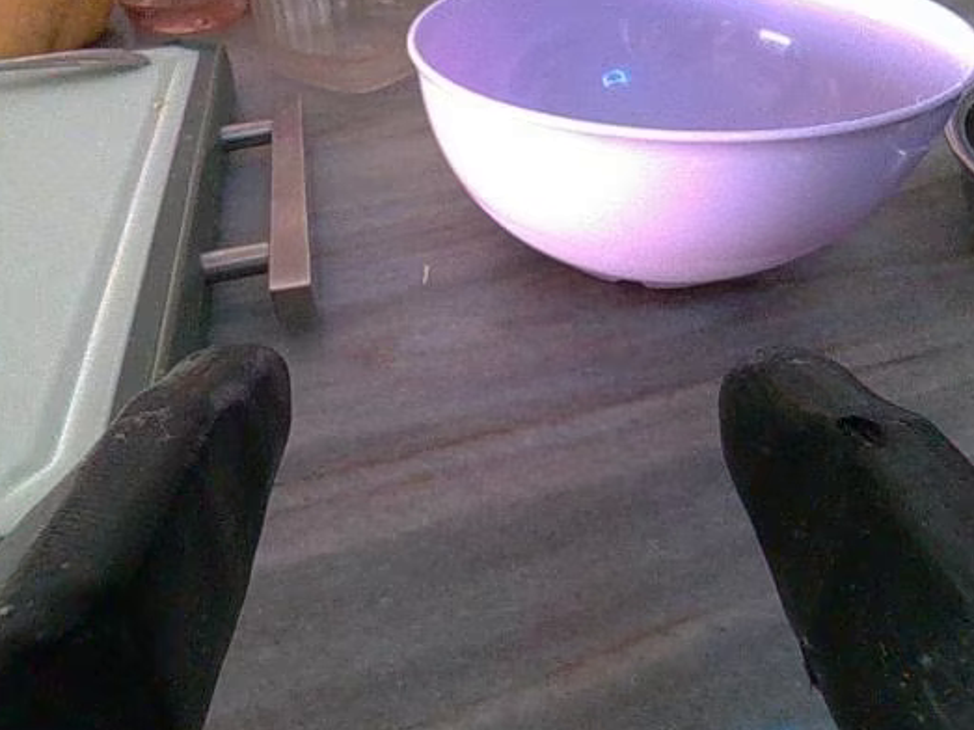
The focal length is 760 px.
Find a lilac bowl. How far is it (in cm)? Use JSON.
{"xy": [693, 105], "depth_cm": 24.3}
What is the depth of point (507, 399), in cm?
17.2
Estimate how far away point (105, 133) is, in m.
0.26
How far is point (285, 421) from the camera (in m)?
0.10
